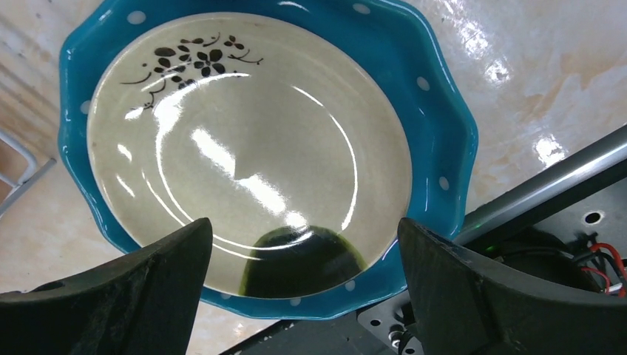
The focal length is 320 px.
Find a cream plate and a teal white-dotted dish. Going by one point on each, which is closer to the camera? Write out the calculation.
Cream plate: pixel (247, 134), depth ≈ 15.7 cm
Teal white-dotted dish: pixel (375, 29), depth ≈ 12.0 cm
Comparison: 12.0 < 15.7
Answer: teal white-dotted dish
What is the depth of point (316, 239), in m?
0.181
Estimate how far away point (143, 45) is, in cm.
12.4
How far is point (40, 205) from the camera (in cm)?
20.7
